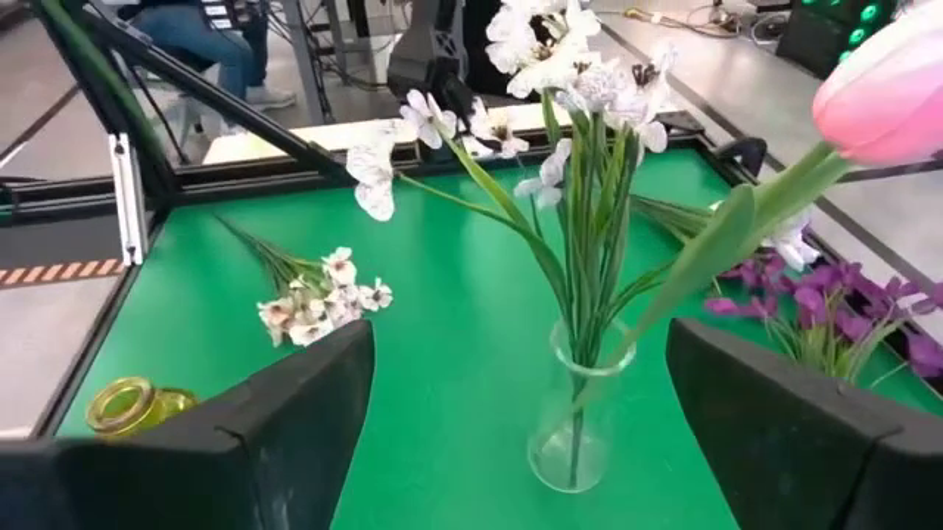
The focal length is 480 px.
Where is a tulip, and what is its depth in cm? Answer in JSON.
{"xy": [878, 97], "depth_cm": 11.8}
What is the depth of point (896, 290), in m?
0.38
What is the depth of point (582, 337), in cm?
25.6
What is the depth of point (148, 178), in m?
0.58
